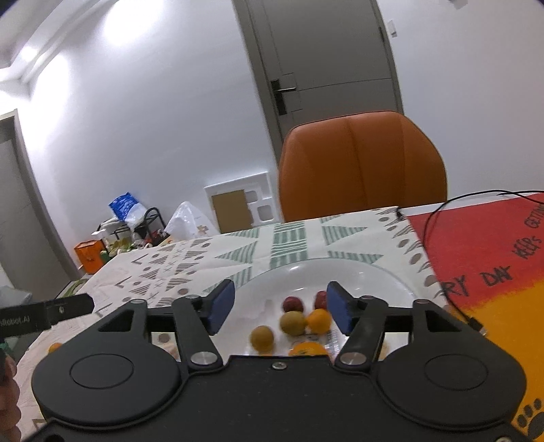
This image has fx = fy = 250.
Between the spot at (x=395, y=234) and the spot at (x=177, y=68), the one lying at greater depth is the spot at (x=177, y=68).
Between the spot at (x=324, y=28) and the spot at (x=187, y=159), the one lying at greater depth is the spot at (x=187, y=159).
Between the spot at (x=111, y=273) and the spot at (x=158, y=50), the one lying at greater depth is the spot at (x=158, y=50).
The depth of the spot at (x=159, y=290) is 0.4 m.
